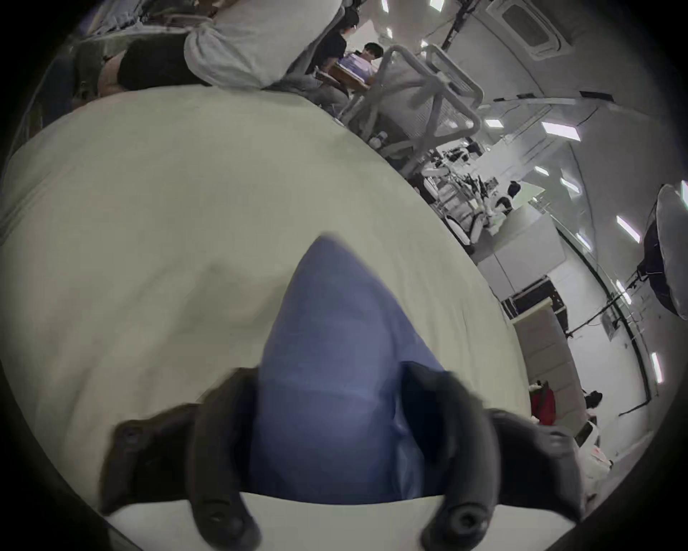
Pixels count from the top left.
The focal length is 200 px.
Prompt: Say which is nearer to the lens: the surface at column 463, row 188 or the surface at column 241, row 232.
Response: The nearer one is the surface at column 241, row 232.

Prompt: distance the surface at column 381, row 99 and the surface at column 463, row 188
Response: Straight line: 3238 millimetres.

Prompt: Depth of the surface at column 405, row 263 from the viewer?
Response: Roughly 363 millimetres.

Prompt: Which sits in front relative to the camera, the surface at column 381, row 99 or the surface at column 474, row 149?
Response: The surface at column 381, row 99, by the look of it.

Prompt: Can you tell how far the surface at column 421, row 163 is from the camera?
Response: The camera is 1060 millimetres from the surface at column 421, row 163.

